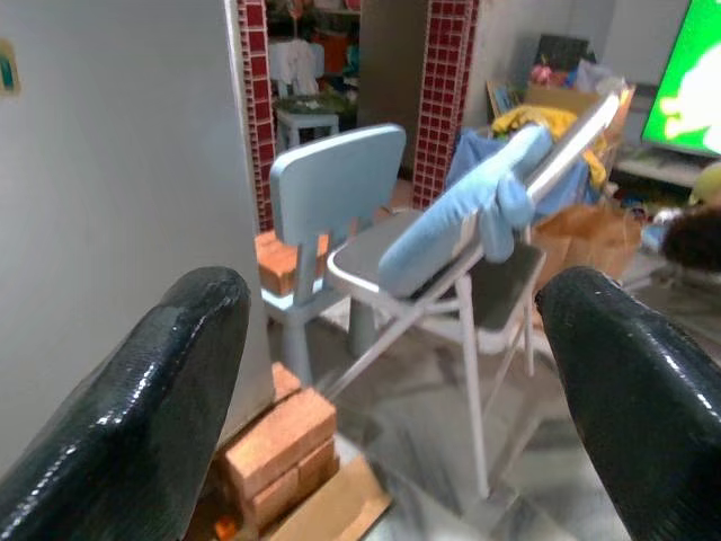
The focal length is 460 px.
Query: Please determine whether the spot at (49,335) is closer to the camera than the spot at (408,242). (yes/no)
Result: Yes
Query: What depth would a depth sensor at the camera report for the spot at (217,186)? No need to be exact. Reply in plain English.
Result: The camera is separated from the spot at (217,186) by 0.58 m.
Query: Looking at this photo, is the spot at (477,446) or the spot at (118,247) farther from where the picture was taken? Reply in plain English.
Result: Of the spot at (477,446) and the spot at (118,247), the one sitting further away is the spot at (477,446).
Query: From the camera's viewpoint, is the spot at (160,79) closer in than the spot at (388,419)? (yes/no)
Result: Yes
